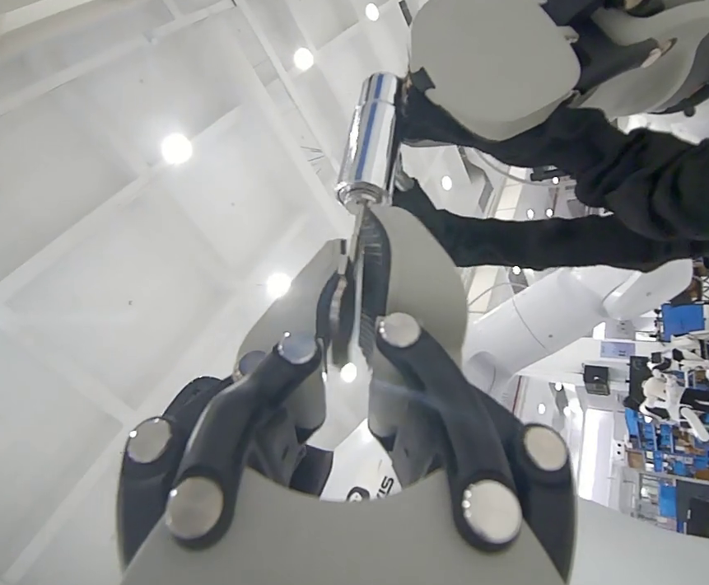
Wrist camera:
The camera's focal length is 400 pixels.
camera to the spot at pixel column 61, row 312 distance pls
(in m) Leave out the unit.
2.61
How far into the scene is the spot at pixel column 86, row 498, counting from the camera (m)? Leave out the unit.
2.82
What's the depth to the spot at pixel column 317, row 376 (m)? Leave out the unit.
0.09
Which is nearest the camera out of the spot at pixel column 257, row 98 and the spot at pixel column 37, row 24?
spot at pixel column 37, row 24
